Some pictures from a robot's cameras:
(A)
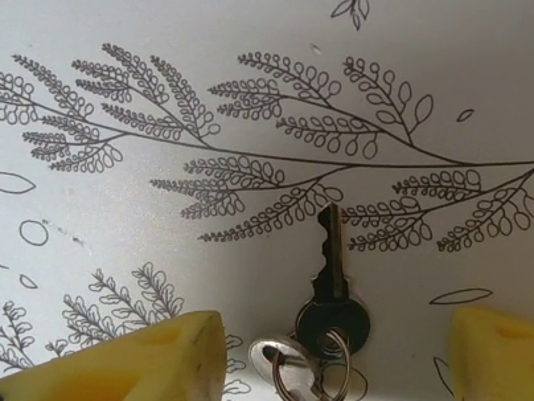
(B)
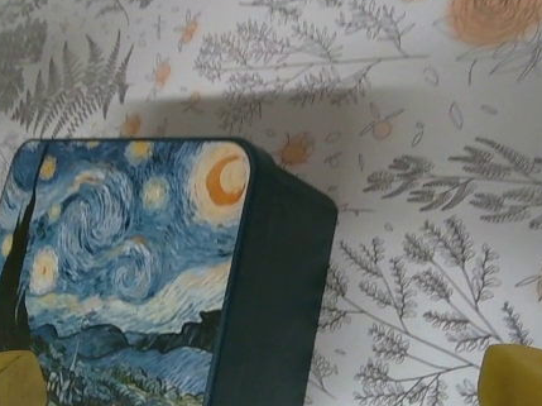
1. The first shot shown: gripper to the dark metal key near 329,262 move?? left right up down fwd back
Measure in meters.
left: 0.001, up: 0.011 and forward: 0.006
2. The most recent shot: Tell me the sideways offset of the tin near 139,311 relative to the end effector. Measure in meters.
left: 0.046
